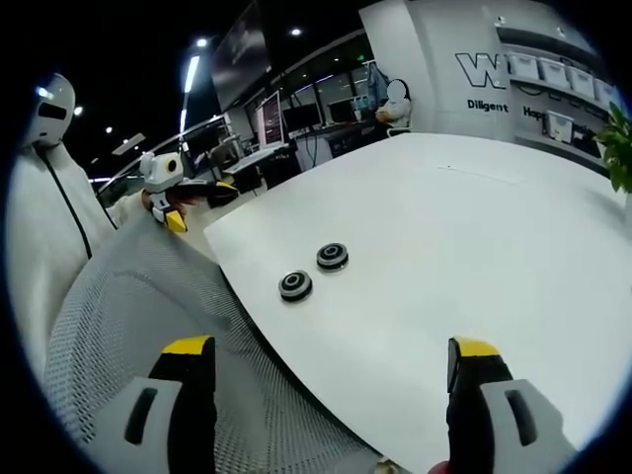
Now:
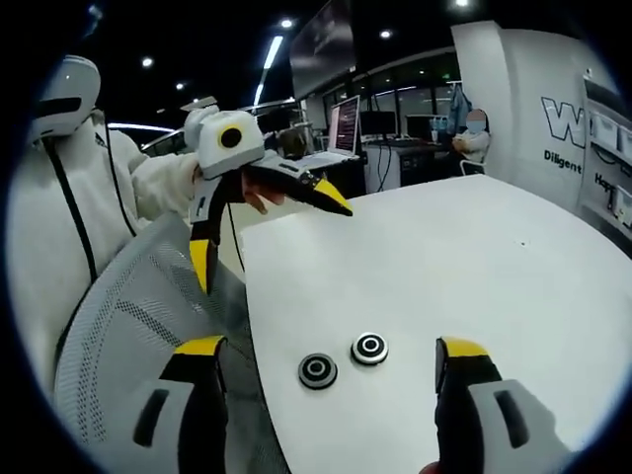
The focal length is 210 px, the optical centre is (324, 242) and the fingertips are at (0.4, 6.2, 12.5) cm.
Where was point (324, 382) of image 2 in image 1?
[301, 289]
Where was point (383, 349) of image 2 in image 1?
[342, 252]
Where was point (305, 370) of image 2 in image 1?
[283, 284]
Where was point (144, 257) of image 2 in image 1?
[129, 240]
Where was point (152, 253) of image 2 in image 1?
[135, 237]
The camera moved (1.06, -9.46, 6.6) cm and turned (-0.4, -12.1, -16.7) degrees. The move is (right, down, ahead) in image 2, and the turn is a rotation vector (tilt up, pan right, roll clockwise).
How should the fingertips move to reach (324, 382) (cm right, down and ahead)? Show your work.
In image 1: (301, 289)
Lens distortion: too large to triangulate
Estimated depth ≈ 18.4 cm
Right of the camera ≈ -0.1 cm
Down from the camera ≈ 14.6 cm
Offset = (right, down, depth) - fingertips = (-0.1, 14.6, 18.4) - (0.4, 6.2, 12.5) = (-0.5, 8.4, 5.9) cm
Would closing now pinch that exact spot? no
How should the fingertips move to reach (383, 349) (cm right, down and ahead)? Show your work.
In image 1: (342, 252)
Lens distortion: too large to triangulate
Estimated depth ≈ 20.8 cm
Right of the camera ≈ 6.6 cm
Down from the camera ≈ 12.0 cm
Offset = (right, down, depth) - fingertips = (6.6, 12.0, 20.8) - (0.4, 6.2, 12.5) = (6.2, 5.8, 8.3) cm
Would closing now pinch that exact spot? no
